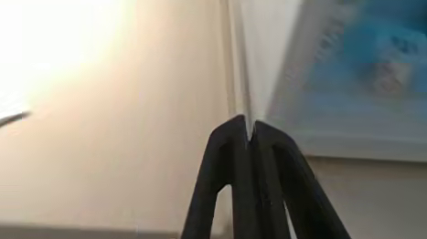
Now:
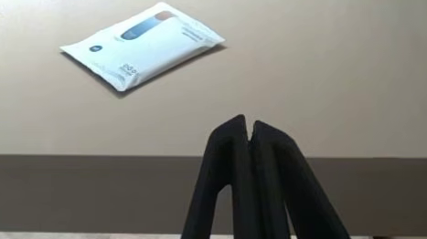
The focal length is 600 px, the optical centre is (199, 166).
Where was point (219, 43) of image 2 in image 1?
[25, 111]
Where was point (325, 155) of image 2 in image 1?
[78, 226]
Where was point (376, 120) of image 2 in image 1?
[125, 195]
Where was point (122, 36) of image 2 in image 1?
out of view
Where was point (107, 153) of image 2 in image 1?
out of view
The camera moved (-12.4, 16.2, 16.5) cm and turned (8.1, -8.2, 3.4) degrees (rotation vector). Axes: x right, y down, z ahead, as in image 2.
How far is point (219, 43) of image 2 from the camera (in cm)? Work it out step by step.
In image 1: (25, 111)
Lens distortion: small
Corrected for the turn = (25, 111) rotated by (-8.1, 8.2, -3.4) degrees = (115, 204)
Shift in y = 204 - 43 = 161 px
Pixels from centre = 204 - 166 = 38 px
Depth = (focal length * move down - pixels from centre * move ahead) / shift = (600 * 16.2 - 38 * 16.5) / 161 = (9720 - 627) / 161 = 9093 / 161 = 56.5 cm
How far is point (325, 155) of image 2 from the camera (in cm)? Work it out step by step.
In image 1: (78, 226)
Lens distortion: small
Corrected for the turn = (78, 226) rotated by (-8.1, 8.2, -3.4) degrees = (170, 316)
Shift in y = 316 - 155 = 161 px
Pixels from centre = 316 - 166 = 150 px
Depth = (focal length * move down - pixels from centre * move ahead) / shift = (600 * 16.2 - 150 * 16.5) / 161 = (9720 - 2475) / 161 = 7245 / 161 = 45.0 cm
